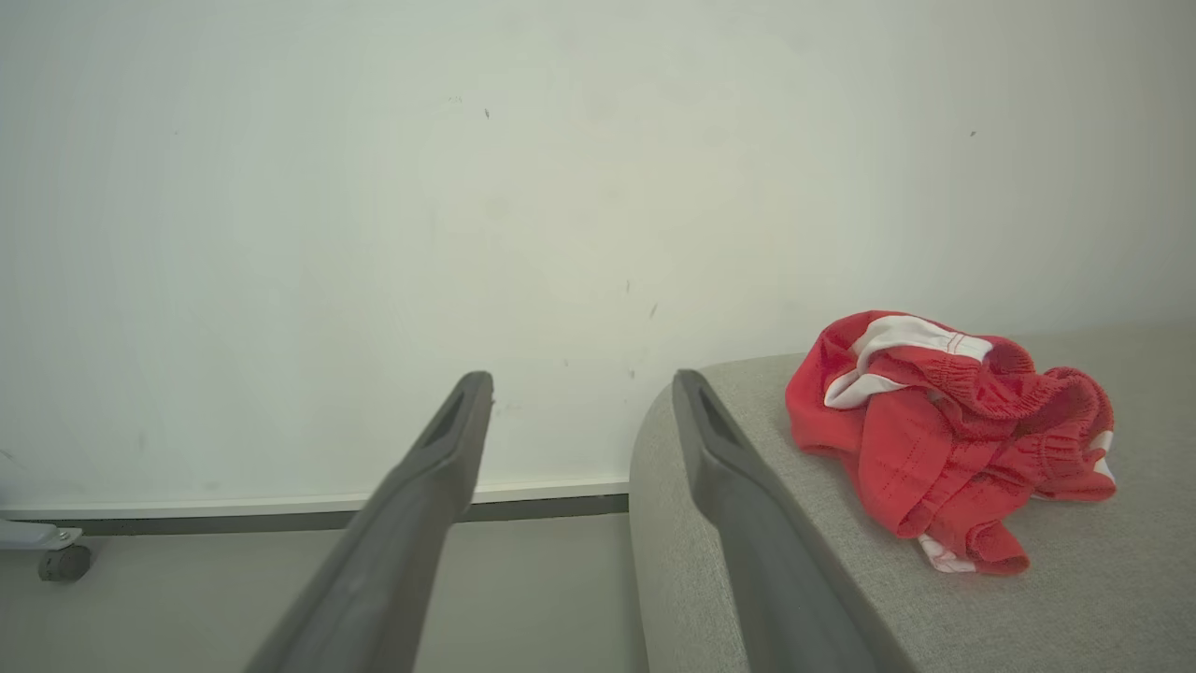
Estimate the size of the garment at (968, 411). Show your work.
Actual size ≈ 12.6 cm
Endpoints: (879, 523), (1020, 347)
Size in the image = sqrt((1020 - 879)^2 + (523 - 347)^2) = 226 px
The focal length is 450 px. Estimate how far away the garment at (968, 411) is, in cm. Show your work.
Depth = focal length * actual size / size in the image = 450 * 12.6 / 226 = 25.1 cm
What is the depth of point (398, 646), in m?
0.06
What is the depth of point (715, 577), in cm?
28.0
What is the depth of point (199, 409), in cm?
62.7
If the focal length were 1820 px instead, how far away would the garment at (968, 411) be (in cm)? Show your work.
Depth = focal length * actual size / size in the image = 1820 * 12.6 / 226 = 101.5 cm
